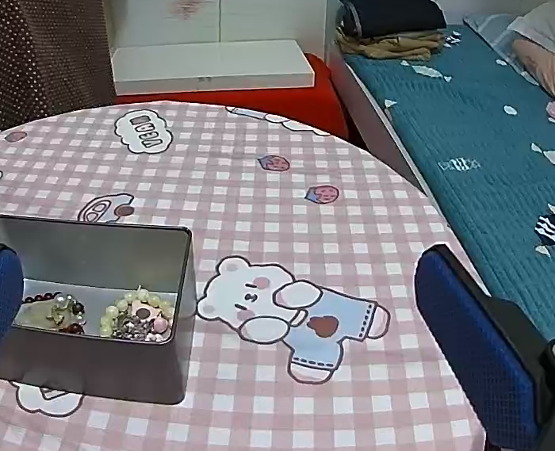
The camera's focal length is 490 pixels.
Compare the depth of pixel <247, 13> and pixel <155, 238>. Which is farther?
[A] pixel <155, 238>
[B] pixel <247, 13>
[B] pixel <247, 13>

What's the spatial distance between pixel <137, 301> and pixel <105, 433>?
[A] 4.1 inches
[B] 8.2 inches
[A] 4.1 inches

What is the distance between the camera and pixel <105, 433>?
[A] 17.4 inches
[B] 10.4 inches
[B] 10.4 inches

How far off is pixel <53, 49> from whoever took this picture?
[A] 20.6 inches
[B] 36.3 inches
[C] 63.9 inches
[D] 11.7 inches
[B] 36.3 inches

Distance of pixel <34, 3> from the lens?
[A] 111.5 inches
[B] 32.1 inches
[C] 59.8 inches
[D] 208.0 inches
[B] 32.1 inches

